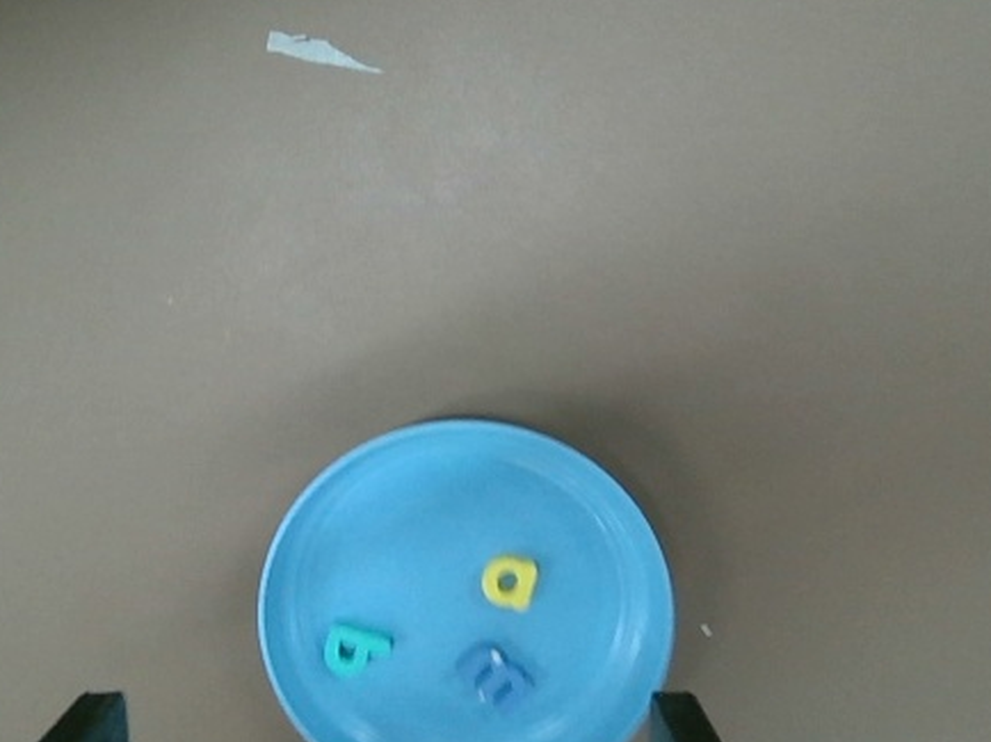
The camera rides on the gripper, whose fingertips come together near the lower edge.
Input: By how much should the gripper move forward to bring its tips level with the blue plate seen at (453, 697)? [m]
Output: 0.272
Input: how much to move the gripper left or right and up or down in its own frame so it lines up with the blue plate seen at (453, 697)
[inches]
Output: 0.5 to the right and 4.9 down
